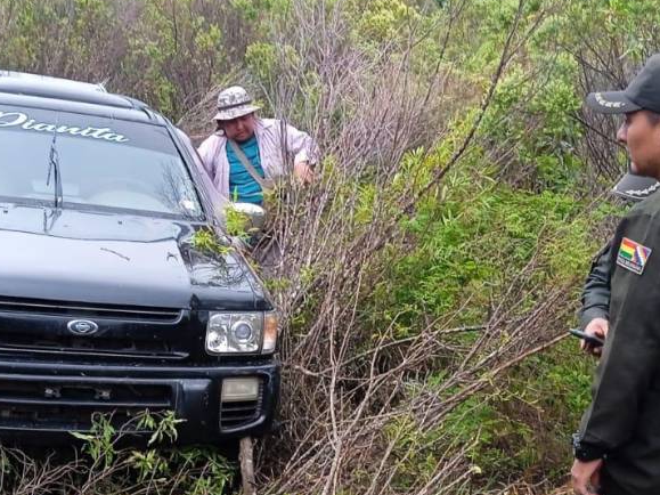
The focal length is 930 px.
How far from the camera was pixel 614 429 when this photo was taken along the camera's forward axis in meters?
2.23

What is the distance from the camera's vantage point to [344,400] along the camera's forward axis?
403cm

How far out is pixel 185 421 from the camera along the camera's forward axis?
3.33 metres

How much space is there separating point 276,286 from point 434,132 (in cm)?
206

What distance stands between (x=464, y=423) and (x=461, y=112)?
193 centimetres

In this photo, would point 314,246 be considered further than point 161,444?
Yes

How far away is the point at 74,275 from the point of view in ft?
10.9

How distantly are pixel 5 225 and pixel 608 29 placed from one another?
14.0 ft

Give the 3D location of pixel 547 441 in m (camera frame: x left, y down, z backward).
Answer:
(-0.93, 0.84, -4.05)

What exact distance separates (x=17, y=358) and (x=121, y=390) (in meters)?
0.38

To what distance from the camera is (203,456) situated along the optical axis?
353 centimetres

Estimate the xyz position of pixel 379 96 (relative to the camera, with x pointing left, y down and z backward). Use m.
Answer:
(-0.26, -0.83, -5.23)

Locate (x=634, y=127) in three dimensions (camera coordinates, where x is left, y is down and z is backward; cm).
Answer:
(-76, -30, -242)

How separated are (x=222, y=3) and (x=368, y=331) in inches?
311

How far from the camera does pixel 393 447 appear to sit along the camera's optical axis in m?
3.49

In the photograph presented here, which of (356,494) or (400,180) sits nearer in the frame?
(356,494)

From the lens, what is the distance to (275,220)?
4.71 meters

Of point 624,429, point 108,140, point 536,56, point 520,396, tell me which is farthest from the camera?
point 536,56

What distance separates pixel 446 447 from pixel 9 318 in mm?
1805

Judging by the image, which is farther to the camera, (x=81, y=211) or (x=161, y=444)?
(x=81, y=211)

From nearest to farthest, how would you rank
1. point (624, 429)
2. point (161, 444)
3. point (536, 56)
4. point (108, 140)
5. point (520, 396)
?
point (624, 429) < point (161, 444) < point (520, 396) < point (108, 140) < point (536, 56)

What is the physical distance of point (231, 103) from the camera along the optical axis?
236 inches

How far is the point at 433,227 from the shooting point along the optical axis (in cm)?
496
